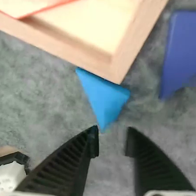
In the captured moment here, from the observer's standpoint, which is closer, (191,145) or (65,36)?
(65,36)

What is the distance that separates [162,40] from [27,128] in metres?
0.118

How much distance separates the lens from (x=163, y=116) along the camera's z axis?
0.134m

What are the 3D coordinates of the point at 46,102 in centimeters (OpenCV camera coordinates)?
(-3.6, 0.3, 14.4)

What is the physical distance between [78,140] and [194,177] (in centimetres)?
11.0

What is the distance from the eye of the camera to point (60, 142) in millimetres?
164

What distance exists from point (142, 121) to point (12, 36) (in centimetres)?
9.8

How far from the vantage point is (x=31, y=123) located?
6.21 inches

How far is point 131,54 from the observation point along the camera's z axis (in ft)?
0.354

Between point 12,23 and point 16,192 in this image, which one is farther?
point 12,23

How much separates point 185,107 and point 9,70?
11.6 centimetres

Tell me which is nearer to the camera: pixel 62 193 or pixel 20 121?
pixel 62 193

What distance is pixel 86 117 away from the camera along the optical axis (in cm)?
14.5

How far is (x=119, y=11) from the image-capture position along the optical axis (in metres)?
0.101

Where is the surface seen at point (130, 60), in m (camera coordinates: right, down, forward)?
(0.018, -0.020, 0.110)

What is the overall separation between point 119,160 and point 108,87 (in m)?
0.073

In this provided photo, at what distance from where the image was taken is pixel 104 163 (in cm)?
16.9

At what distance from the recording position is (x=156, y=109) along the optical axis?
132 mm

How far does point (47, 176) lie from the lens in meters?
0.087

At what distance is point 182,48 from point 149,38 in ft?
0.059

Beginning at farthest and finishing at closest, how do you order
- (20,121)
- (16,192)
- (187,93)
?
1. (20,121)
2. (187,93)
3. (16,192)

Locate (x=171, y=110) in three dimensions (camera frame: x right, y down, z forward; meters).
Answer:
(0.049, 0.008, 0.130)

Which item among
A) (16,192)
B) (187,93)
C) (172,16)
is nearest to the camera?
(16,192)
